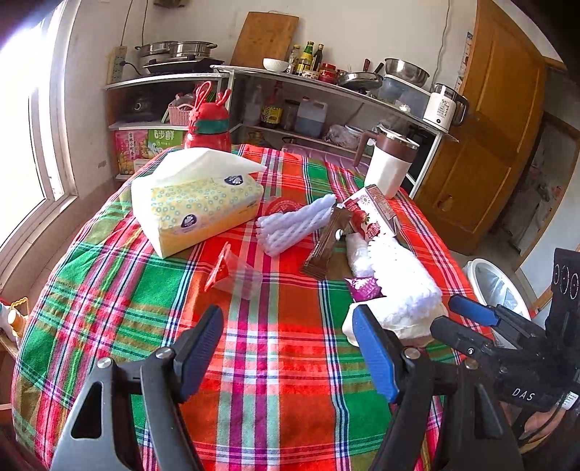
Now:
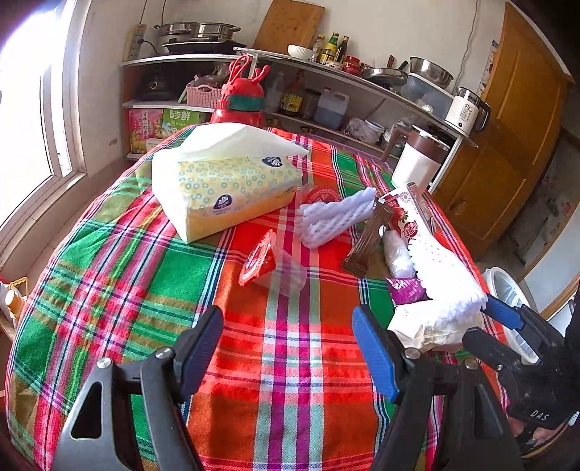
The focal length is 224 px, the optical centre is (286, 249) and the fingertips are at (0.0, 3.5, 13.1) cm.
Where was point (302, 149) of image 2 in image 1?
[261, 166]
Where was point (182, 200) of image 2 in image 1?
[154, 221]
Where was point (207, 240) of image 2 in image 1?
[180, 254]
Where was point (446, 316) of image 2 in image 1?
[397, 311]
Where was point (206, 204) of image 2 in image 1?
[174, 224]
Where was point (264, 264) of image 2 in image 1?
[219, 271]
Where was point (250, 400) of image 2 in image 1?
[212, 389]
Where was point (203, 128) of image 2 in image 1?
[173, 154]
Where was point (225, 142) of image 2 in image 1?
[190, 167]
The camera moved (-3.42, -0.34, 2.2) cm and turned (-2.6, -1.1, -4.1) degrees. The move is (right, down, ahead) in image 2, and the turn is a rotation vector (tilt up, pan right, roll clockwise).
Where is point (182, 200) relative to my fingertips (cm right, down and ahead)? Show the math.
Same point in image 1: (154, 221)
Lens distortion: too large to triangulate
Estimated depth ≈ 15.6 cm
Right of the camera ≈ -8.1 cm
Down from the camera ≈ -3.8 cm
Offset = (right, down, depth) - fingertips = (-8.1, -3.8, 15.6) - (0.0, 3.5, 13.1) = (-8.1, -7.3, 2.5) cm
Would closing now pinch that exact spot? no
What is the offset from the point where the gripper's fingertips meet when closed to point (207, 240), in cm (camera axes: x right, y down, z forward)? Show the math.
Same point in image 1: (180, 254)
Lens distortion: too large to triangulate
Estimated depth ≈ 19.1 cm
Right of the camera ≈ -7.1 cm
Down from the camera ≈ -0.8 cm
Offset = (right, down, depth) - fingertips = (-7.1, -0.8, 19.1) - (0.0, 3.5, 13.1) = (-7.1, -4.3, 6.0) cm
Would closing now pinch that exact spot? no
